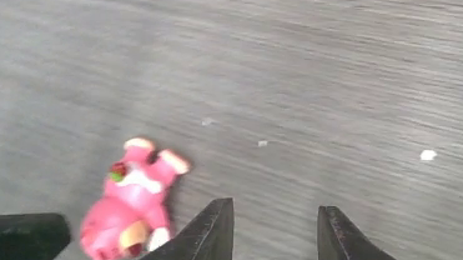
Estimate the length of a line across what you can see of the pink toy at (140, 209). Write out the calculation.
Actual size ≈ 3.8 cm
Opposite edges: (103, 190), (170, 226)
Size in pixels = sqrt((170 - 103)^2 + (226 - 190)^2) = 76 px
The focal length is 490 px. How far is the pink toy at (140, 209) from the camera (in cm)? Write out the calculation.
Distance = focal length * actual size / size in pixels = 490 * 3.8 / 76 = 24.5 cm
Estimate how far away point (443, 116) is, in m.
0.218
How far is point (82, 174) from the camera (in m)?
0.281
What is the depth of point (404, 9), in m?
0.231
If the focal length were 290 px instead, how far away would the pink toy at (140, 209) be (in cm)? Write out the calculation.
Distance = focal length * actual size / size in pixels = 290 * 3.8 / 76 = 14.5 cm
